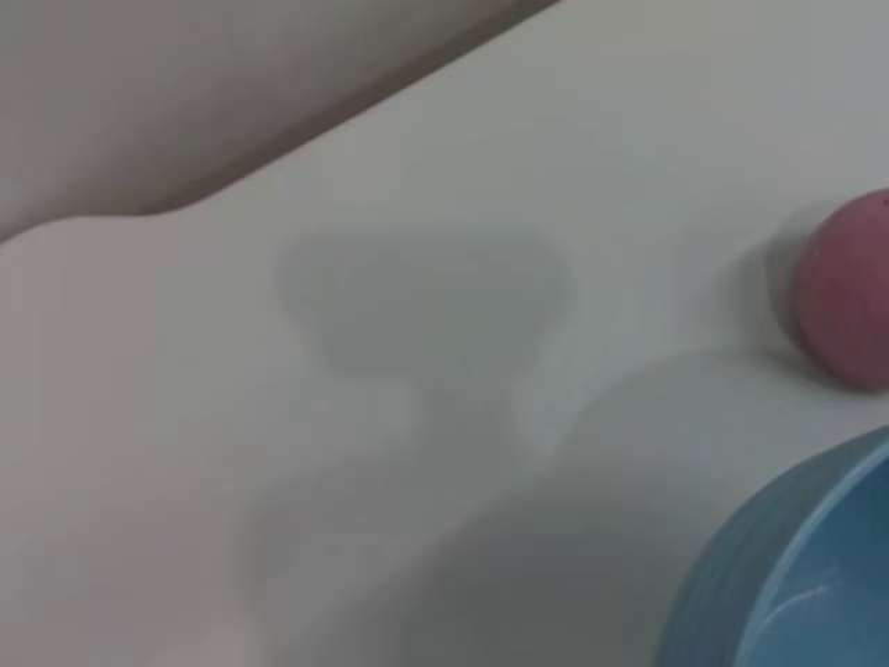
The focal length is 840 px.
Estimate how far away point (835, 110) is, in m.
0.319
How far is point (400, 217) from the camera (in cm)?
31.3
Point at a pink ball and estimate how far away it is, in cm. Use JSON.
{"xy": [845, 288], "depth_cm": 25.8}
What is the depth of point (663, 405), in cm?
28.5
